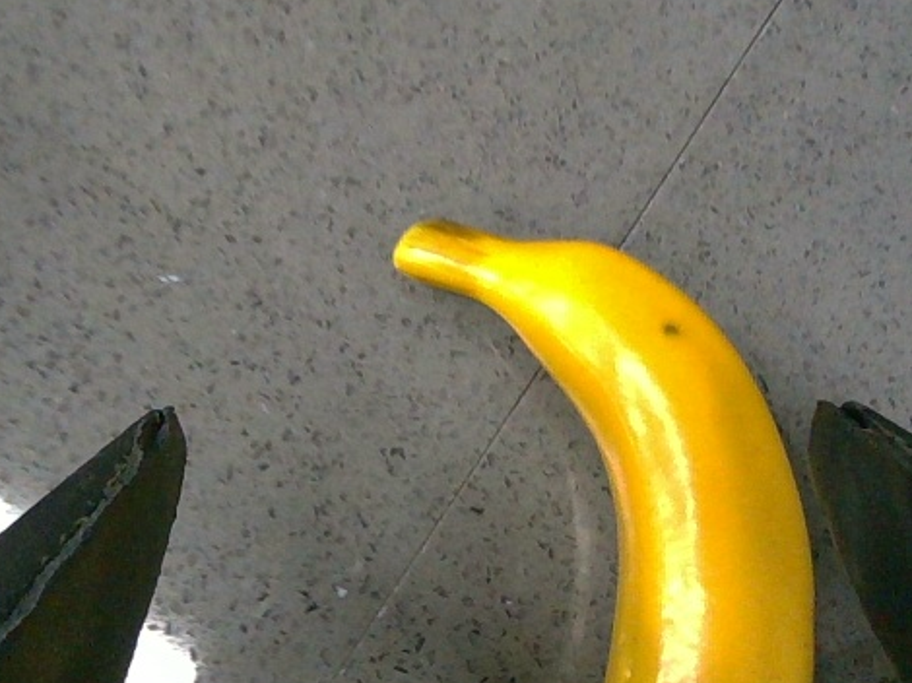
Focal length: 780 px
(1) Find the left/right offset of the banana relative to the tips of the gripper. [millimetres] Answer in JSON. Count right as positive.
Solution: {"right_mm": 50}
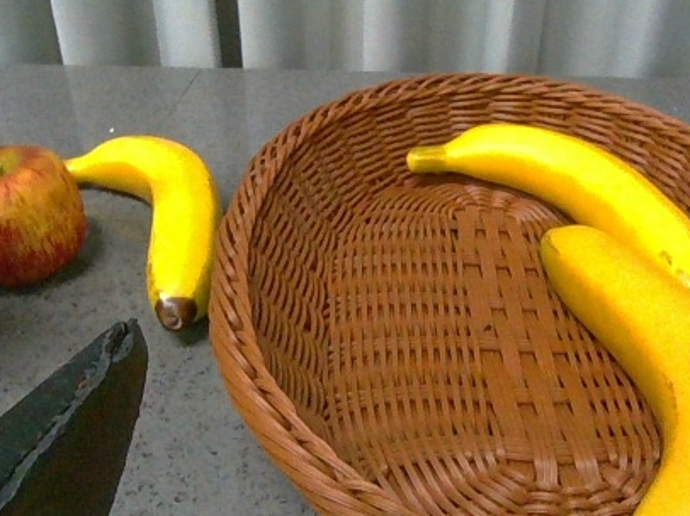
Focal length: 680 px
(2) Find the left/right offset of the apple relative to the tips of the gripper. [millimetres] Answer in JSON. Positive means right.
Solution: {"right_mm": -171}
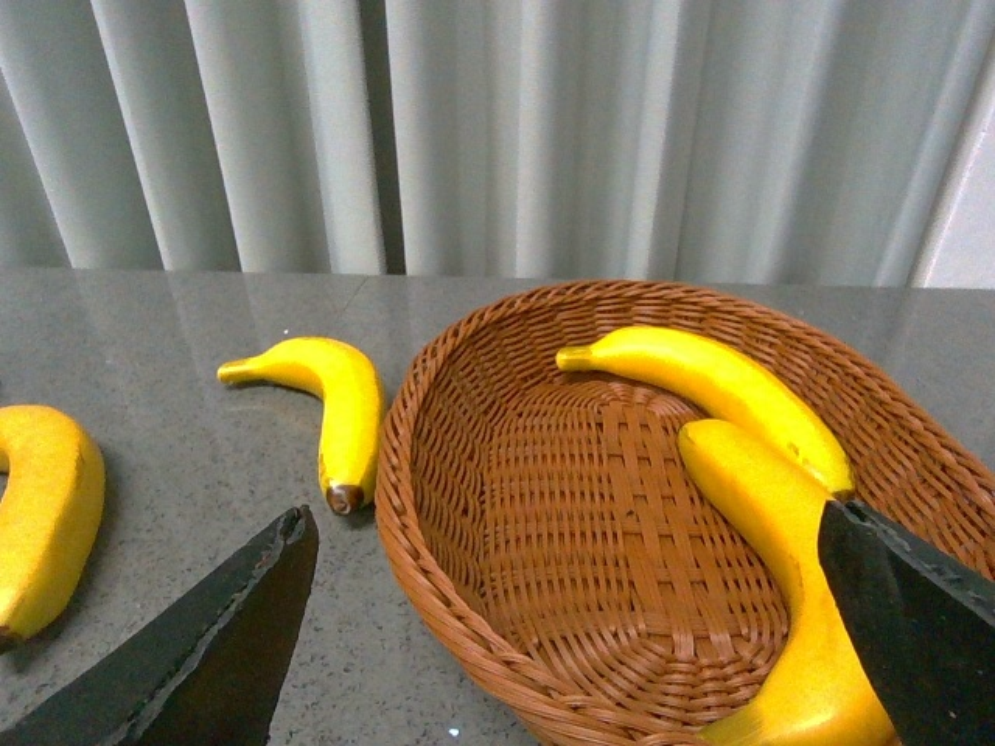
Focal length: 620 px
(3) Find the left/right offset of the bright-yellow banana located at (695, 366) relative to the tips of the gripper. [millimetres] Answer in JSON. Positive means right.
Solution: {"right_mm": 113}
